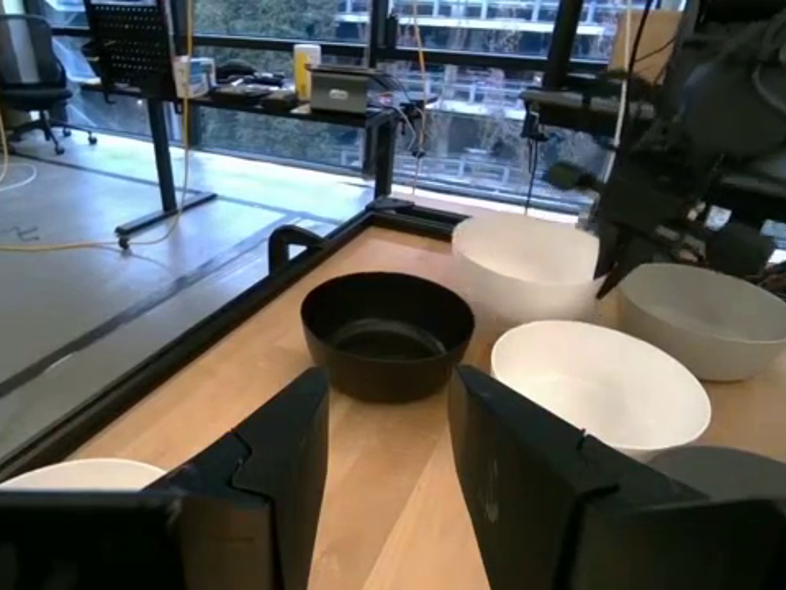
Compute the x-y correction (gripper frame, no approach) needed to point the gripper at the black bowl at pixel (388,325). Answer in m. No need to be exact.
0.04 metres to the right, 0.16 metres down
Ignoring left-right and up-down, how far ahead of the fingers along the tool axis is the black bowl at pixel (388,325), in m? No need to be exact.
0.42 metres
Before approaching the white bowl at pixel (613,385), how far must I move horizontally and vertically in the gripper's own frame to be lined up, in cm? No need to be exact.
22 centimetres to the right, 17 centimetres down
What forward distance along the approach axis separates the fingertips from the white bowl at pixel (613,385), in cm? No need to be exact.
31 centimetres
